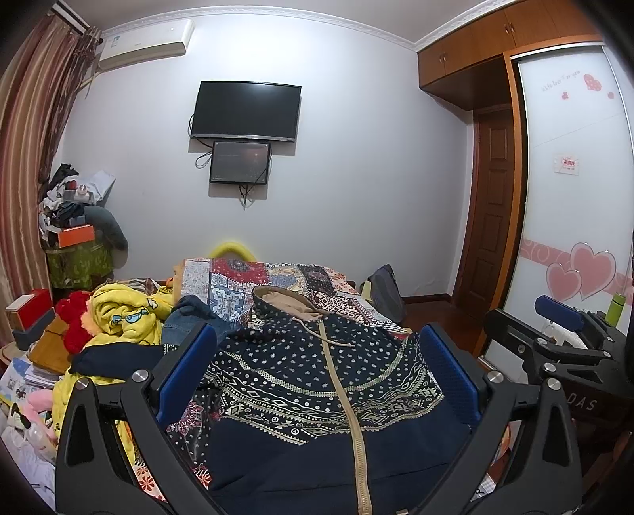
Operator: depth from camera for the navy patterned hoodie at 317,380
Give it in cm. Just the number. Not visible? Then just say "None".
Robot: 46
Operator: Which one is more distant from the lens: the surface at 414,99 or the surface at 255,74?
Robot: surface at 414,99
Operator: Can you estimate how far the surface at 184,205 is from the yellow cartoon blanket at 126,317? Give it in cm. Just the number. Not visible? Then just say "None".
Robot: 117
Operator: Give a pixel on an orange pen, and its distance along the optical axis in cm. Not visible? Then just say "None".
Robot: None
